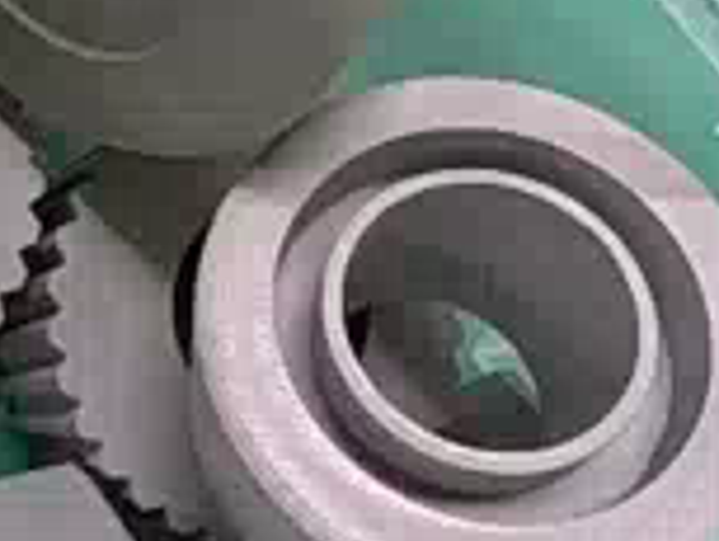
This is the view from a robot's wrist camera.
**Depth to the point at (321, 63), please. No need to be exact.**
17 centimeters

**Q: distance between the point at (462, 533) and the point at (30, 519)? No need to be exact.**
8 centimeters

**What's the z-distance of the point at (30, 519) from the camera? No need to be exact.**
19 centimeters

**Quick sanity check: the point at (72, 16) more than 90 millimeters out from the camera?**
Yep

